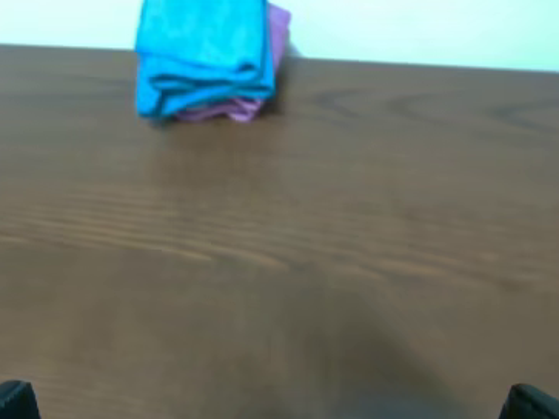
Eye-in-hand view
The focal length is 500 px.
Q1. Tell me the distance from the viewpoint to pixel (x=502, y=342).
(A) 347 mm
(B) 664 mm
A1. A

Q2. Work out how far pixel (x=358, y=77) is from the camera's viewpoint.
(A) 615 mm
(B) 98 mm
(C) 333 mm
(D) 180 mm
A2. A

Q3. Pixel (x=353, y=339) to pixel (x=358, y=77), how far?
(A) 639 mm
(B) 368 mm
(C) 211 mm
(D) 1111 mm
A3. B

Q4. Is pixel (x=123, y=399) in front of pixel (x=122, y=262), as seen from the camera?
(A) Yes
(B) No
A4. A

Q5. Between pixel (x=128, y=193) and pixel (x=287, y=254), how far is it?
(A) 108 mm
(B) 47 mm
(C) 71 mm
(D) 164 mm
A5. D

